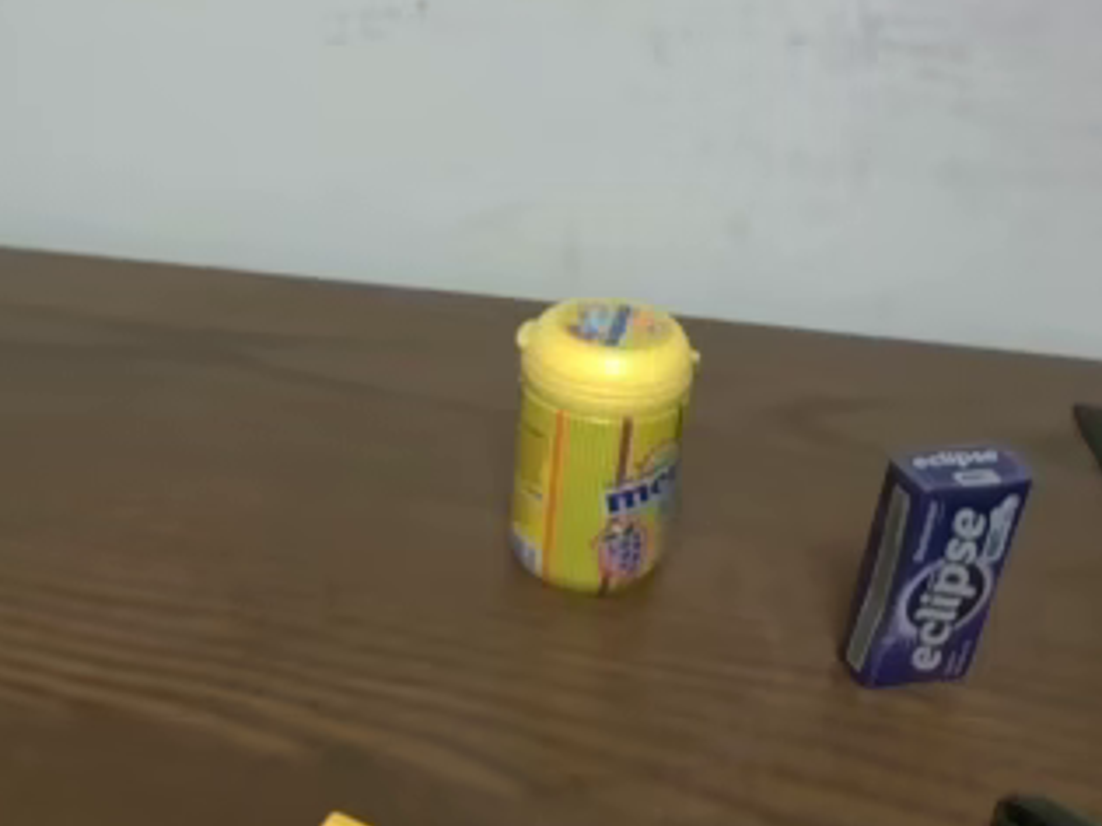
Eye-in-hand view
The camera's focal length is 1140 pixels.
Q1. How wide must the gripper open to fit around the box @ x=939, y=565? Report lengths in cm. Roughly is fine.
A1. 4 cm

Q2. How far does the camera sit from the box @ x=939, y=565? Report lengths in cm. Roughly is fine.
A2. 33 cm

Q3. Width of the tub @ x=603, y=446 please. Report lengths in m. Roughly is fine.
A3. 0.05 m

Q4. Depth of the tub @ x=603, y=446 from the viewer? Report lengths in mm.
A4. 361 mm

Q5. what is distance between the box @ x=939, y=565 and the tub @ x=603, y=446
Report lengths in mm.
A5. 105 mm

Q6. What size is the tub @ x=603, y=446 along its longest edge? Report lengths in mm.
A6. 99 mm

